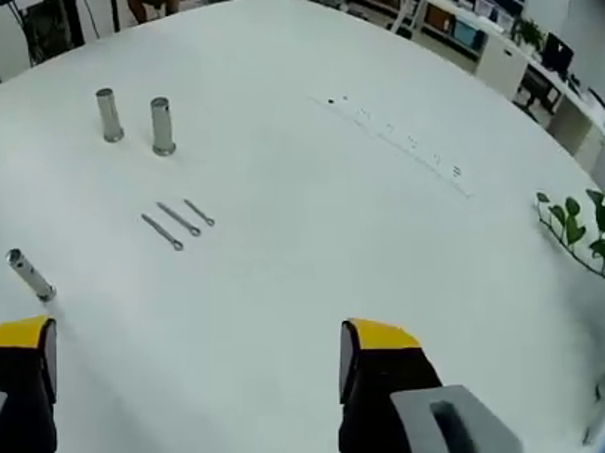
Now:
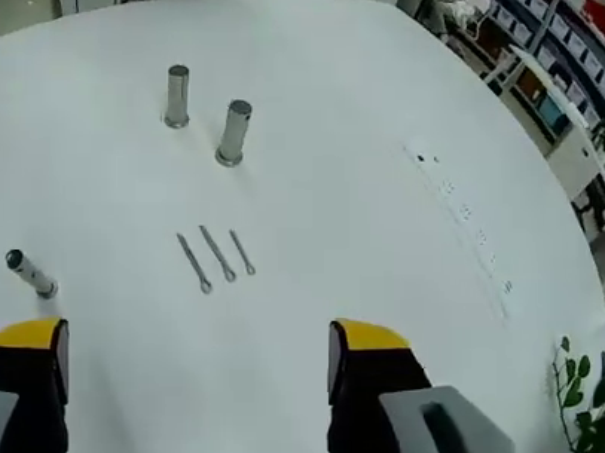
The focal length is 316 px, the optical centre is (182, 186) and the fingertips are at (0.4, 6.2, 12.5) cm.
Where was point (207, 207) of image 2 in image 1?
[157, 188]
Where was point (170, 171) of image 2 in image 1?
[119, 172]
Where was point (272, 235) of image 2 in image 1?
[219, 193]
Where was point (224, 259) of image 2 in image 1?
[186, 221]
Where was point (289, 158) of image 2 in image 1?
[215, 136]
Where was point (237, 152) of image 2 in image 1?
[169, 142]
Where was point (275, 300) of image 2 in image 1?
[241, 245]
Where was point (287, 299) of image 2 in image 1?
[249, 236]
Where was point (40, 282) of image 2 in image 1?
[39, 284]
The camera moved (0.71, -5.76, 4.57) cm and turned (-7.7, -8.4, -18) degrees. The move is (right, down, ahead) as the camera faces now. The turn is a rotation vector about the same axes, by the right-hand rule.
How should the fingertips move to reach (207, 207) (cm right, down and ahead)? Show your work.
In image 1: (157, 188)
Lens distortion: small
With the camera's turn undone = (157, 188) rotated by (7.7, 8.4, 18) degrees = (210, 145)
Disparity in y = 145 - 207 = -62 px
Pixels from centre = 145 - 186 = -41 px
Depth = (focal length * move down - pixels from centre * move ahead) / disparity = (316 * (-5.76) - (-41) * 4.57) / (-62) = (-1820.16 - (-187.37)) / (-62) = -1632.79 / (-62) = 26.3 cm
Right of the camera = (x - centre x) * depth / focal length = (207 - 182) * 26.3 / 316 = 2.1 cm
Down from the camera = (y - centre y) * depth / focal length = (207 - 186) * 26.3 / 316 = 1.7 cm
Offset = (right, down, depth) - fingertips = (2.1, 1.7, 26.3) - (0.4, 6.2, 12.5) = (1.7, -4.5, 13.8) cm
Between the fingers? no
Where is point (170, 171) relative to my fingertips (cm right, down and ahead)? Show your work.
In image 1: (119, 172)
Lens distortion: small
With the camera's turn undone = (119, 172) rotated by (7.7, 8.4, 18) degrees = (179, 118)
Disparity in y = 118 - 171 = -53 px
Pixels from centre = 118 - 186 = -68 px
Depth = (focal length * move down - pixels from centre * move ahead) / disparity = (316 * (-5.76) - (-68) * 4.57) / (-53) = (-1820.16 - (-310.76)) / (-53) = -1509.4 / (-53) = 28.5 cm
Right of the camera = (x - centre x) * depth / focal length = (170 - 182) * 28.5 / 316 = -1.1 cm
Down from the camera = (y - centre y) * depth / focal length = (171 - 186) * 28.5 / 316 = -1.4 cm
Offset = (right, down, depth) - fingertips = (-1.1, -1.4, 28.5) - (0.4, 6.2, 12.5) = (-1.5, -7.6, 16.0) cm
Between the fingers? no
